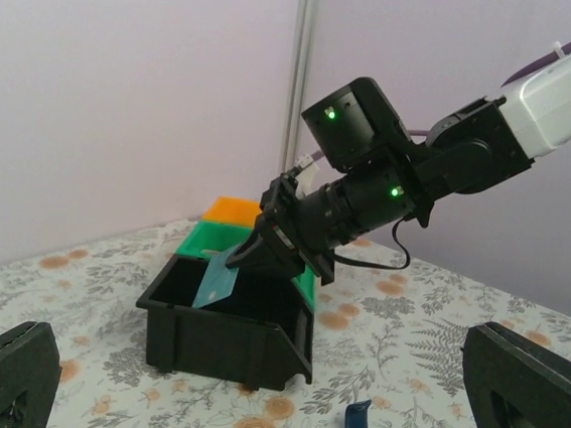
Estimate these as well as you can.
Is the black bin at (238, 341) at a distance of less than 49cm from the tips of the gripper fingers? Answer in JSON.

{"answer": true}

